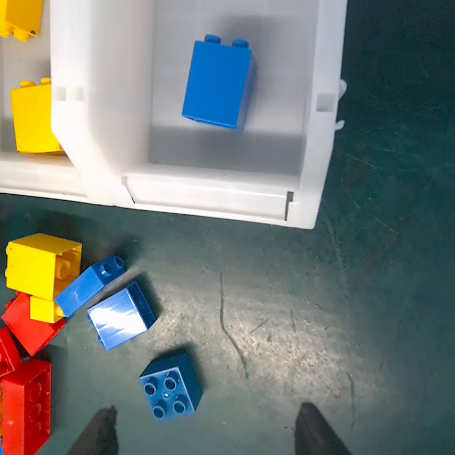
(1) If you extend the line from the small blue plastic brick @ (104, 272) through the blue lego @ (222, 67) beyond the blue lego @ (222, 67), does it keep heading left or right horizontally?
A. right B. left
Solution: A
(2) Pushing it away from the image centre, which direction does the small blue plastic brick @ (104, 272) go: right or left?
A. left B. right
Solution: A
